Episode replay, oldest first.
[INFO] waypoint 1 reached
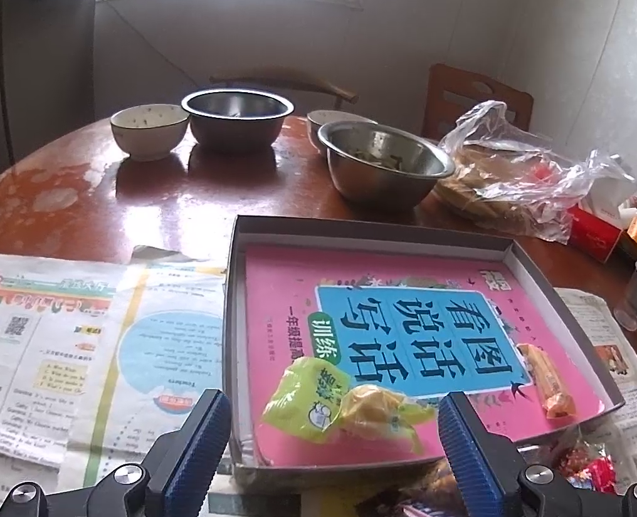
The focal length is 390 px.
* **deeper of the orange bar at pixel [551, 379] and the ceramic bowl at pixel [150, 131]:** the ceramic bowl
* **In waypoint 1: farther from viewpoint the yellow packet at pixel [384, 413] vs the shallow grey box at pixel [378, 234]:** the shallow grey box
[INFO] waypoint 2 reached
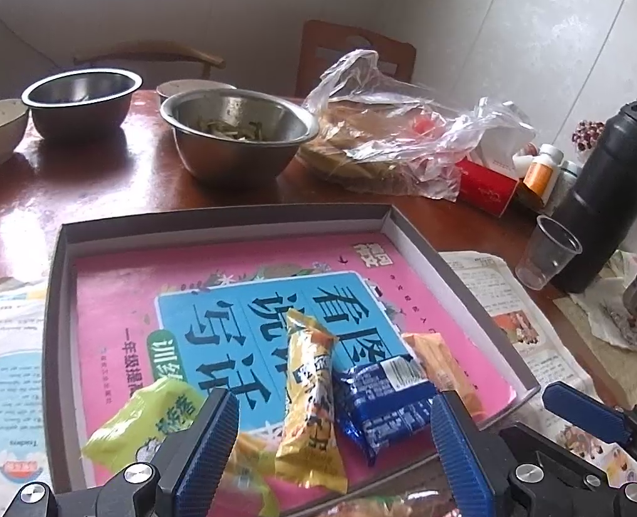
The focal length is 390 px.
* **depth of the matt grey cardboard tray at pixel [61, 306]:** 0.21 m
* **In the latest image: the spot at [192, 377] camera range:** 0.21 m
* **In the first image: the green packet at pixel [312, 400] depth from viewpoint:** 0.20 m
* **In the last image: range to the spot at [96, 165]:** 0.38 m
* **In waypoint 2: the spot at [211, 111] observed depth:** 0.43 m
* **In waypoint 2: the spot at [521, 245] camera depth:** 0.49 m
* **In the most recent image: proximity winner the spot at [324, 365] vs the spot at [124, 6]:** the spot at [324, 365]
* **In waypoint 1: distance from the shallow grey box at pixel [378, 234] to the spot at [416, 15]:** 1.20 m
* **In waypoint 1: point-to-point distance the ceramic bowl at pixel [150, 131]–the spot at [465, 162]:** 0.41 m
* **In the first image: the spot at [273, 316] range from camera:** 0.28 m
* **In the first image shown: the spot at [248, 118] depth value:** 0.48 m
